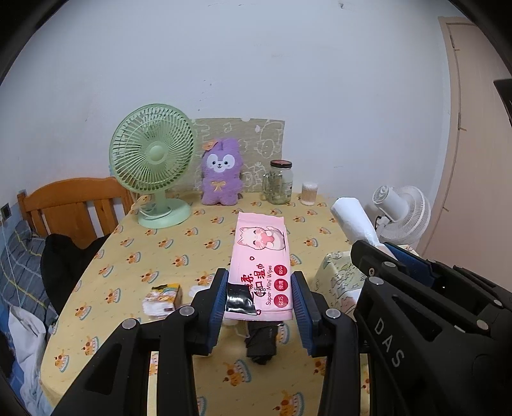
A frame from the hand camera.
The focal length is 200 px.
**Can I get the width of the purple plush? Give it in inches. Round it.**
5

